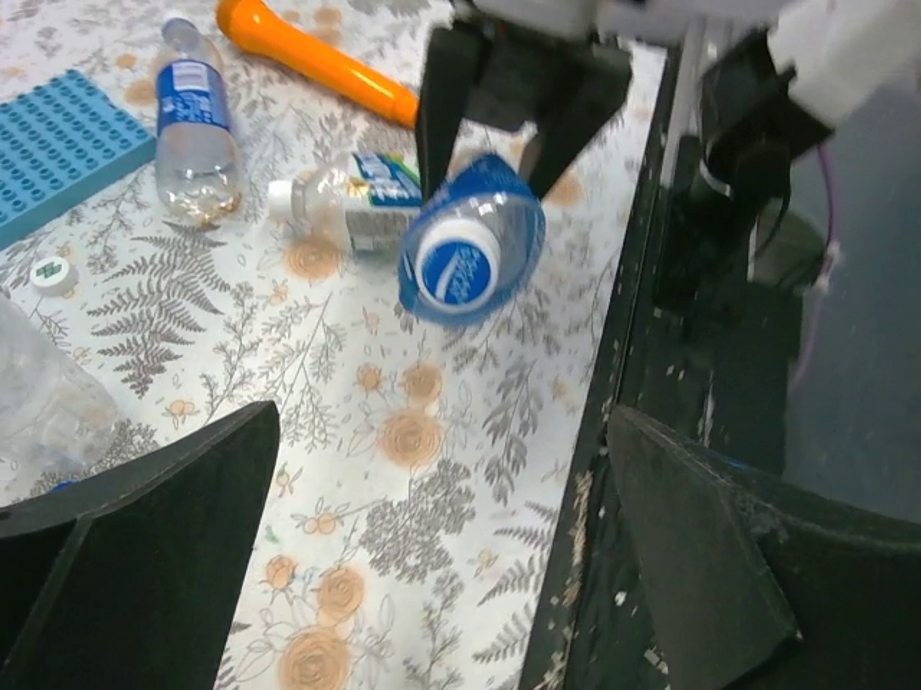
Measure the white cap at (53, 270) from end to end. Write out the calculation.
Physical size ≈ 3.1 cm
Opposite edges: (53, 256), (53, 295)
Apparent size = 295 - 256 = 39 px
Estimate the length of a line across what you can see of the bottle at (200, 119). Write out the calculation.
Physical size ≈ 5.3 cm
Opposite edges: (159, 119), (229, 119)
Apparent size = 229 - 159 = 70 px
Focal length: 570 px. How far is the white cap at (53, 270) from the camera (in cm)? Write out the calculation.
Depth = focal length * physical size / apparent size = 570 * 3.1 / 39 = 45.3 cm
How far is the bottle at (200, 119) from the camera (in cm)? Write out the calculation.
Depth = focal length * physical size / apparent size = 570 * 5.3 / 70 = 43.2 cm
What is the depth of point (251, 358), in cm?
40.9
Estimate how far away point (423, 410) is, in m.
0.395
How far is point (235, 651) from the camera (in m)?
0.322
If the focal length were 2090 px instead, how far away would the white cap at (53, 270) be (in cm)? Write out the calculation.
Depth = focal length * physical size / apparent size = 2090 * 3.1 / 39 = 166.1 cm
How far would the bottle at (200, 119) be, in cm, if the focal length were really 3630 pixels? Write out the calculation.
Depth = focal length * physical size / apparent size = 3630 * 5.3 / 70 = 274.8 cm
